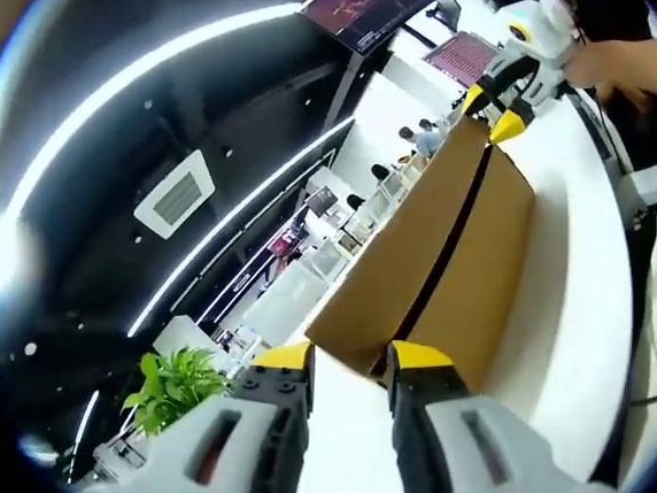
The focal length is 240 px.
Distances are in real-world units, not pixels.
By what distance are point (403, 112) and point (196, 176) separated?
14.205ft

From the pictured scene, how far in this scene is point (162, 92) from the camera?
1.422 meters

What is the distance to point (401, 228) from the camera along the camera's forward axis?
0.144 metres

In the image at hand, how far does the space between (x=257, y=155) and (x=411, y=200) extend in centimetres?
394.3

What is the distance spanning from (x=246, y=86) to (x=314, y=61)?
126.8 centimetres

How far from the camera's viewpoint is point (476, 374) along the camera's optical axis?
14.0 centimetres

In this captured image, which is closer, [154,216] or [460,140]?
[460,140]

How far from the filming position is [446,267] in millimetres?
153

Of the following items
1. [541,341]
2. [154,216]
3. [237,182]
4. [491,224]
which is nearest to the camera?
[541,341]

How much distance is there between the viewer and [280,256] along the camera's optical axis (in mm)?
3741

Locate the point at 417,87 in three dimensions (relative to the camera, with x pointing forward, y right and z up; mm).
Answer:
(3927, 1774, 3253)

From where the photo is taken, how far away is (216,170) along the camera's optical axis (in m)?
2.977

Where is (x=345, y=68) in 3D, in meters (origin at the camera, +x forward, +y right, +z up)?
(3.566, 0.246, 3.274)

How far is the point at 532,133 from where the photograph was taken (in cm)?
32.2

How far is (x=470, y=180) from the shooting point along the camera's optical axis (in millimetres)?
182

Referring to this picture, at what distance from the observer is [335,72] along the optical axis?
3.509 meters

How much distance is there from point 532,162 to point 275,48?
2.979 metres

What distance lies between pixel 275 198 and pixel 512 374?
4.914 m

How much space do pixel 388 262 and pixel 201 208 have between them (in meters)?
3.671

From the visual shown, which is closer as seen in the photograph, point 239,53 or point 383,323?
point 383,323

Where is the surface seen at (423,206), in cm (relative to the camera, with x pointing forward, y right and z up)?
(15.4, 6.4, 2.7)

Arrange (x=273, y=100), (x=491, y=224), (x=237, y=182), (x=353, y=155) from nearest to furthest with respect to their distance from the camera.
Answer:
1. (x=491, y=224)
2. (x=273, y=100)
3. (x=237, y=182)
4. (x=353, y=155)

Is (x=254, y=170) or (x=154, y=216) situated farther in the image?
(x=254, y=170)
